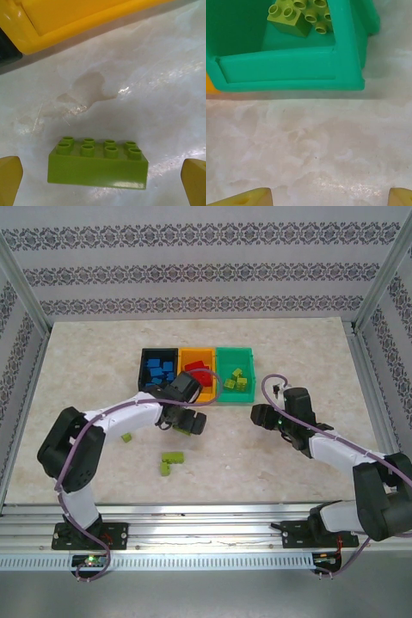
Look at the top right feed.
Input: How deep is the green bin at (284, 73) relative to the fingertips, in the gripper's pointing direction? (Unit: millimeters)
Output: About 91mm
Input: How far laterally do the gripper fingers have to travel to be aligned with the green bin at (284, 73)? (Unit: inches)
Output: Left: 1.2in
